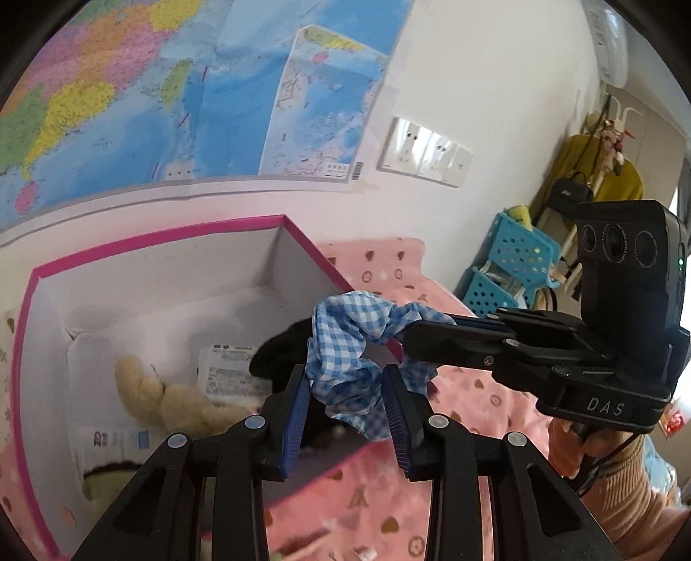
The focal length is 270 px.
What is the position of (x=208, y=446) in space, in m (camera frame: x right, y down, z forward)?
(-0.043, 0.045, 0.067)

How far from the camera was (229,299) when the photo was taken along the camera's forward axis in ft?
1.00

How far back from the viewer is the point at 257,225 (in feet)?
0.87

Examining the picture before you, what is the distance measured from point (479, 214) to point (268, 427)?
74.4cm

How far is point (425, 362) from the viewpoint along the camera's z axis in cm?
11.7

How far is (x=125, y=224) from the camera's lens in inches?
7.69

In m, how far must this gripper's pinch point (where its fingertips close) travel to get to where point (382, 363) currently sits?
0.09

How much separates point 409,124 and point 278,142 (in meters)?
0.20

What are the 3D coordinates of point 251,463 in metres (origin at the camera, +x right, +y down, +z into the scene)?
(-0.026, 0.044, 0.061)

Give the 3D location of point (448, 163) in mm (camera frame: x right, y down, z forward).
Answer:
(189, -261, 421)

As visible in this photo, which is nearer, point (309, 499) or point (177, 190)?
point (309, 499)

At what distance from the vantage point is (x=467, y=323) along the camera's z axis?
0.13 metres

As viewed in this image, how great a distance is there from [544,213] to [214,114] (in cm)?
124.8

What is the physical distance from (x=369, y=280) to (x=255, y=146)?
0.933 ft

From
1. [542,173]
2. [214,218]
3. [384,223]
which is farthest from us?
[542,173]

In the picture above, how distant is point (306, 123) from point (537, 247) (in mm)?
741

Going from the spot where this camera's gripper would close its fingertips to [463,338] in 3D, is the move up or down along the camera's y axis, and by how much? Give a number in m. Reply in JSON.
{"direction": "up", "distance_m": 0.020}

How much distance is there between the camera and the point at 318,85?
21.6 centimetres

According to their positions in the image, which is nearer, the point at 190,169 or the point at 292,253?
the point at 190,169

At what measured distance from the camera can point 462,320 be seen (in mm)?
128

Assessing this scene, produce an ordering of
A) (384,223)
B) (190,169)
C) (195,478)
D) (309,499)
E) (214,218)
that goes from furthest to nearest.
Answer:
(384,223)
(214,218)
(190,169)
(309,499)
(195,478)

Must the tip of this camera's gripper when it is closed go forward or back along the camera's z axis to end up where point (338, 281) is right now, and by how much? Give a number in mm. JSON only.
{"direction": "forward", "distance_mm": 106}

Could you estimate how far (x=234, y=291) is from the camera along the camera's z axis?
314mm

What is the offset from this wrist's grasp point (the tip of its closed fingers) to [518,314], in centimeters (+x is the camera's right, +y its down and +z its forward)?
(10.7, -2.8, 0.9)

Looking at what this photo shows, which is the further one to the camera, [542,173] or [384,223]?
[542,173]

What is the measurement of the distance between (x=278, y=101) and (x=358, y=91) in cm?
10.3

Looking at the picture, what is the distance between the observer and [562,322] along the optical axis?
129mm
